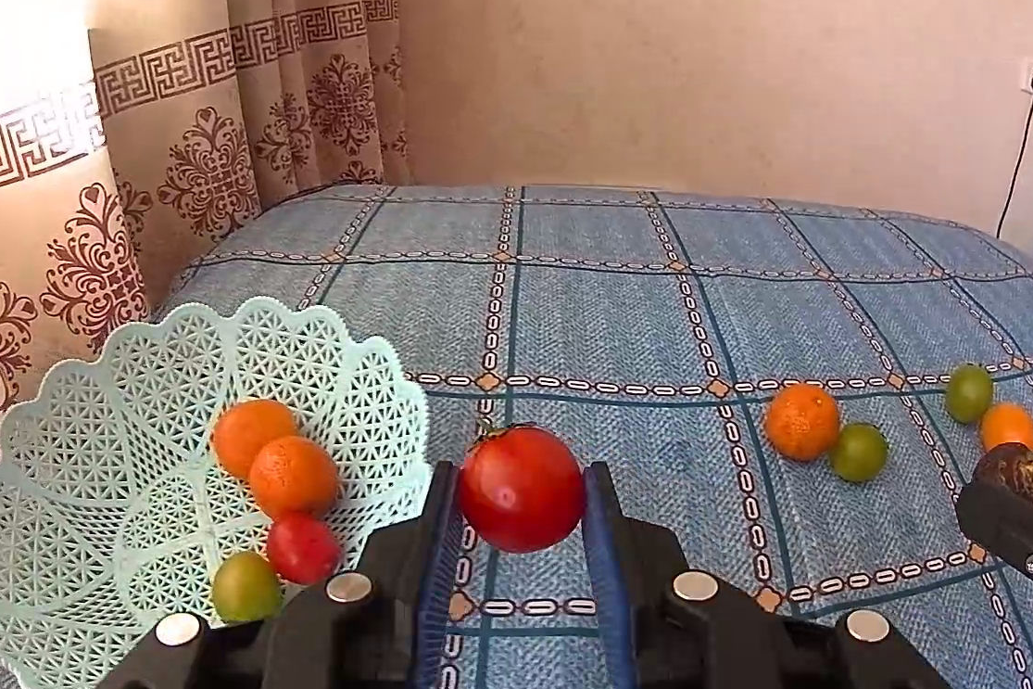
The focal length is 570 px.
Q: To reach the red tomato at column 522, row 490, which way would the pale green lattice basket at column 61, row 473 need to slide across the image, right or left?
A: right
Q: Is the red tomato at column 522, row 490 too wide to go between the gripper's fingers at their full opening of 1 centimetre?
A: Yes
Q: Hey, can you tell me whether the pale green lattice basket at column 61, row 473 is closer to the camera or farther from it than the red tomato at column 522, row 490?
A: farther
